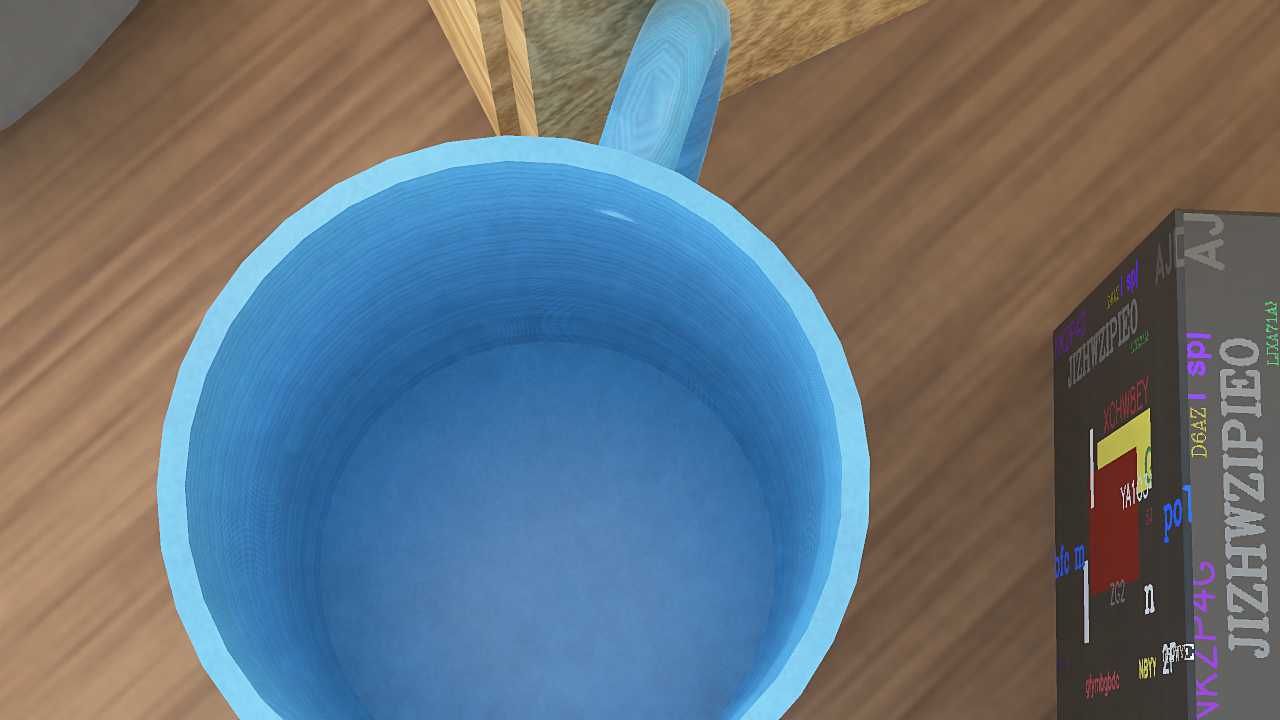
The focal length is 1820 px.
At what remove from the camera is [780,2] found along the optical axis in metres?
0.273

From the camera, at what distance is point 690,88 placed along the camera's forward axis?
0.719ft

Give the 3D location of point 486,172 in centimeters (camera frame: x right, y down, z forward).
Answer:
(-1.7, -2.1, 20.6)

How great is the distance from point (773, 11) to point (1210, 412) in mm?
93

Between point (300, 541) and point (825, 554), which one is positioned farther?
point (300, 541)

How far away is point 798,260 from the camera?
29.8 centimetres

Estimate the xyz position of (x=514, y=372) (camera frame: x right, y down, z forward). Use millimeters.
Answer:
(-20, 2, 289)

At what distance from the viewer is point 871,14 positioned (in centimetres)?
29.9

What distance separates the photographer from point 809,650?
0.629 ft

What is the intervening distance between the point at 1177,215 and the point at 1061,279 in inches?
2.70

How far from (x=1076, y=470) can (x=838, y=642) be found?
4.5 cm

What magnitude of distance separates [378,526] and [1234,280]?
133mm

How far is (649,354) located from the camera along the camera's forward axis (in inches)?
11.11

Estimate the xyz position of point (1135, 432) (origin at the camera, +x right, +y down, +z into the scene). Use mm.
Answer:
(66, 10, 244)

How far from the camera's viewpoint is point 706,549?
0.283 metres

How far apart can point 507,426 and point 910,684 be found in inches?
2.94

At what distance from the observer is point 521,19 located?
23.5cm

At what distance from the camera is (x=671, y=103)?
0.217m

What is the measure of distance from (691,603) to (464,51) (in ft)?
0.307

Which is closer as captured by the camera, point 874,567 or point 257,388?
point 257,388

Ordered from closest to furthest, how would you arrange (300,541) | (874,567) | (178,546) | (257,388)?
(178,546), (257,388), (300,541), (874,567)

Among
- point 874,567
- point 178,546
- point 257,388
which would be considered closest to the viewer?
point 178,546

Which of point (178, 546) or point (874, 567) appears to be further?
point (874, 567)
